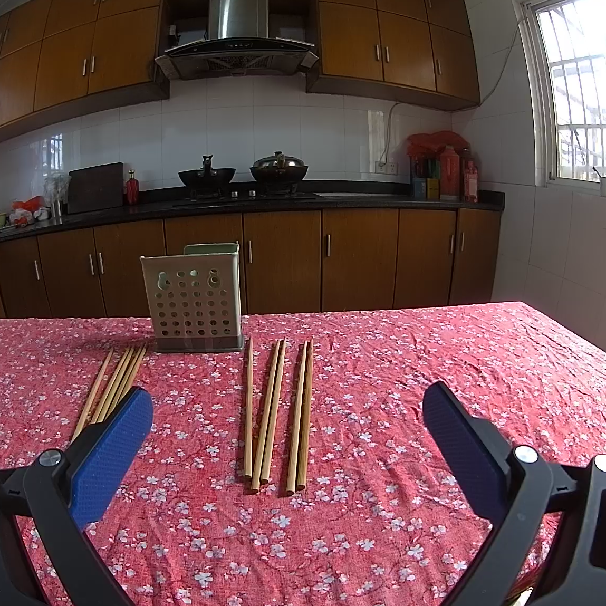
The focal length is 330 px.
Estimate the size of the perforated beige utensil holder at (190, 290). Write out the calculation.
Actual size ≈ 15.1 cm
Edges: (189, 245), (194, 351)
Size in the image = √((194 - 189)² + (351 - 245)²) = 106 px
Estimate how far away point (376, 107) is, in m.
1.854
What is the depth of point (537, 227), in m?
1.345
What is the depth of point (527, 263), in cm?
145.6
